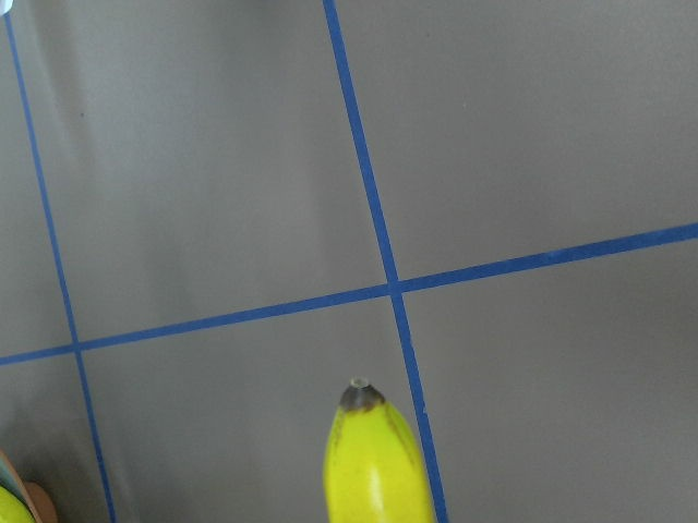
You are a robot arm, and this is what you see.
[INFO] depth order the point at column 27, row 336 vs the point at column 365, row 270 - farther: The point at column 27, row 336.
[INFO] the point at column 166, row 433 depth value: 53.4 centimetres.
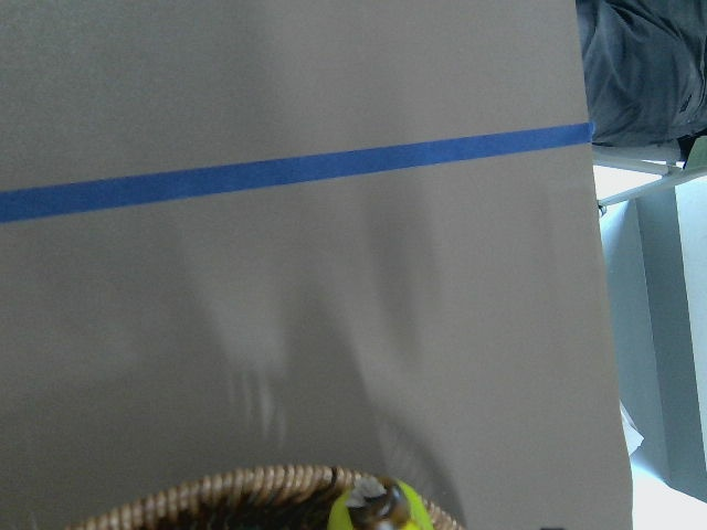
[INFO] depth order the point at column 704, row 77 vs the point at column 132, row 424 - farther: The point at column 704, row 77.
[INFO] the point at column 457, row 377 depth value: 23.8 centimetres.
